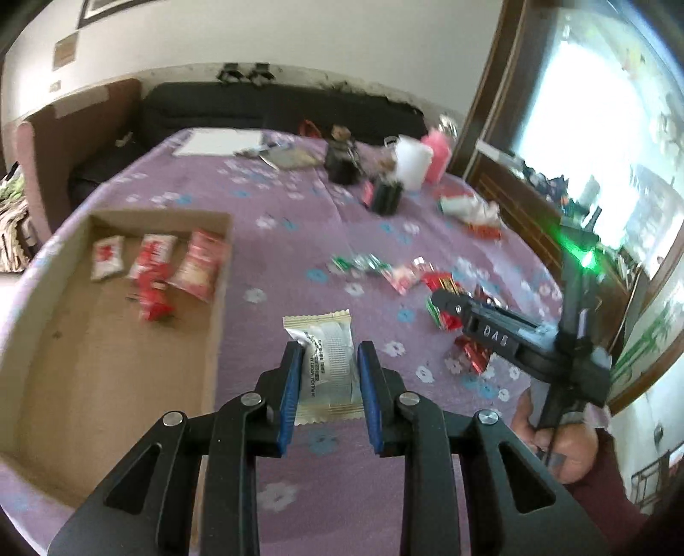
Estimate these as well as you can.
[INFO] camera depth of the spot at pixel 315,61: 121 cm
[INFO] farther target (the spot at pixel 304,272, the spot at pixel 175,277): The spot at pixel 304,272
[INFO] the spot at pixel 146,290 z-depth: 19 cm
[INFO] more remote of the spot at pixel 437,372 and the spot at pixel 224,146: The spot at pixel 224,146
